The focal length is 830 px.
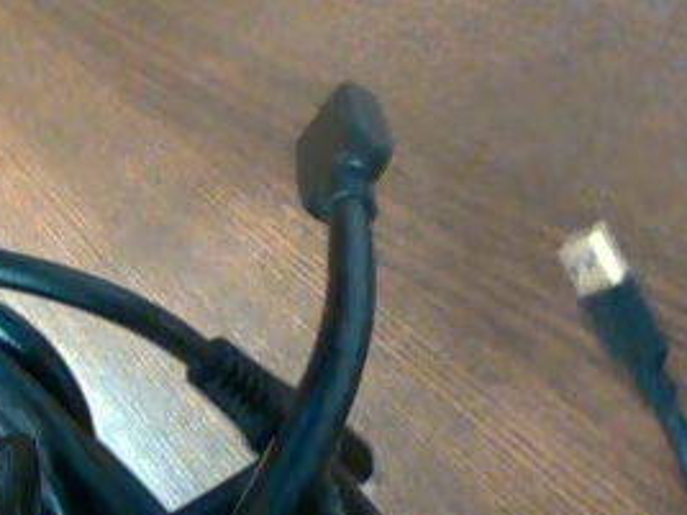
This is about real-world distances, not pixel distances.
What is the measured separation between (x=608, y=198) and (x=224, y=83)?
0.520 ft

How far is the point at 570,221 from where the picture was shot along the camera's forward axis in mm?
263

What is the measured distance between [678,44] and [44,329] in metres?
0.240

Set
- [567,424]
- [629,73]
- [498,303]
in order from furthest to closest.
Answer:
1. [629,73]
2. [498,303]
3. [567,424]

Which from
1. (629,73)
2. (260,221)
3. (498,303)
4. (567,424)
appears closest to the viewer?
(567,424)

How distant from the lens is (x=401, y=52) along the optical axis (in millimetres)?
316

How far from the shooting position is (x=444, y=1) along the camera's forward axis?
32.1cm

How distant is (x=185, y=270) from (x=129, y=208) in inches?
1.78

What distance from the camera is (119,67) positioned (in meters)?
0.374

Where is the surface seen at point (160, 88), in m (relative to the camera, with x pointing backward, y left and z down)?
(-0.356, 0.080, -0.075)

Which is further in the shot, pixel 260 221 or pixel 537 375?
pixel 260 221

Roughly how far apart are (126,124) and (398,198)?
0.443 feet

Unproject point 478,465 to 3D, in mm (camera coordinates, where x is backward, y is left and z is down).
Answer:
(-239, -34, 55)

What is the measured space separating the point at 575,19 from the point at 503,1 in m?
0.027

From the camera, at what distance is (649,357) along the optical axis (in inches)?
9.36

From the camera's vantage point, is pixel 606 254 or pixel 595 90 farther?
pixel 595 90

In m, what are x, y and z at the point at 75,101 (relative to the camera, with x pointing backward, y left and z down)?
(-0.375, 0.126, -0.074)

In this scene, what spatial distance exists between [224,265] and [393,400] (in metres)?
0.081

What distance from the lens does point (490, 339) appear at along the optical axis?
25.4cm

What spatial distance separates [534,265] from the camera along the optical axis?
0.855 ft

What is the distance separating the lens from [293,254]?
0.291 metres

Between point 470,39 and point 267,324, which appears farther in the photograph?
point 470,39

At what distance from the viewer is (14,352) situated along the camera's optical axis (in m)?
0.122
